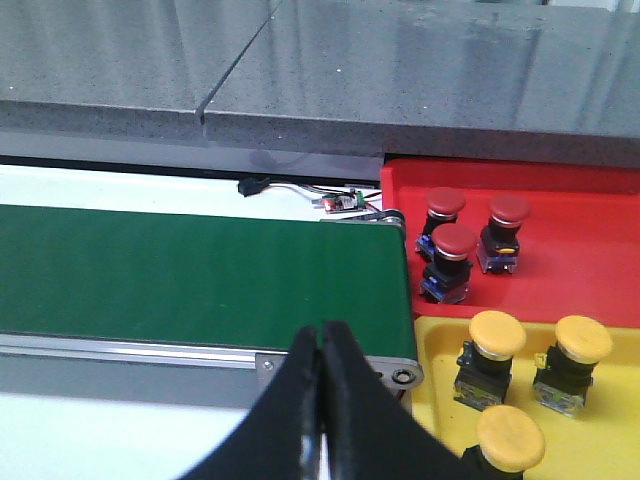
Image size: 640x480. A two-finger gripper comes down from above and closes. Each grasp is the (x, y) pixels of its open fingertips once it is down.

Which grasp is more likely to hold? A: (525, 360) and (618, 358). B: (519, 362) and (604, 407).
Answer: A

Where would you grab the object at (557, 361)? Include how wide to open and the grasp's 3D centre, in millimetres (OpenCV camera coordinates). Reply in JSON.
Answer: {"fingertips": [[531, 341], [614, 382]], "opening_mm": 58, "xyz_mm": [185, 96, 361]}

